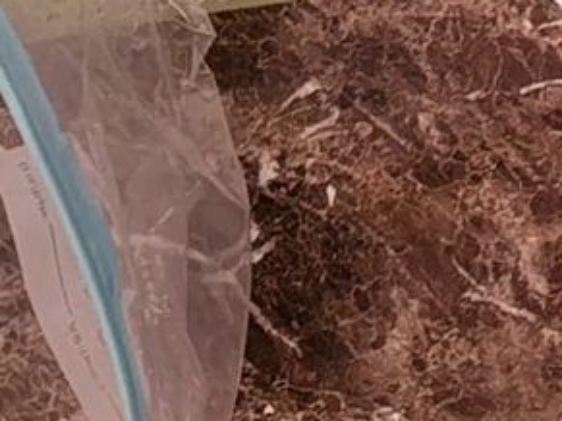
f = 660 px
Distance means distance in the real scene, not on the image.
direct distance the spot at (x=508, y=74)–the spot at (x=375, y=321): 16 centimeters.
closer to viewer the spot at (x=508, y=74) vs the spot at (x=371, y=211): The spot at (x=371, y=211).
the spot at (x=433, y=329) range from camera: 30 centimeters.
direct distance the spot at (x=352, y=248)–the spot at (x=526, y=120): 13 centimeters.
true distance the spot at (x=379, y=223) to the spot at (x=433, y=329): 6 centimeters.
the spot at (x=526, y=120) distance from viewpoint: 34 centimeters.
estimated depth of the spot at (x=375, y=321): 29 centimeters.
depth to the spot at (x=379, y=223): 30 centimeters.
